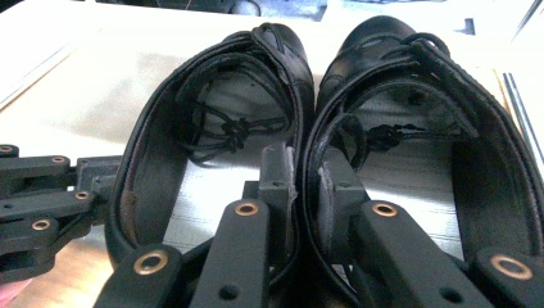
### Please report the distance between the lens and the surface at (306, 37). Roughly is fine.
33 centimeters

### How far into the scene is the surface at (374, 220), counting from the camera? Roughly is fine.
7 centimeters

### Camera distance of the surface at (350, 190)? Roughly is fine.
8 centimeters

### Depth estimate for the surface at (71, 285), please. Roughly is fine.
17 centimeters

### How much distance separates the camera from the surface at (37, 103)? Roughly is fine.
28 centimeters

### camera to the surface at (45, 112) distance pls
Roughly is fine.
27 centimeters

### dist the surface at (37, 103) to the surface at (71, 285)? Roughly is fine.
20 centimeters

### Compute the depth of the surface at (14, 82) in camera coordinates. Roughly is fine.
30 centimeters

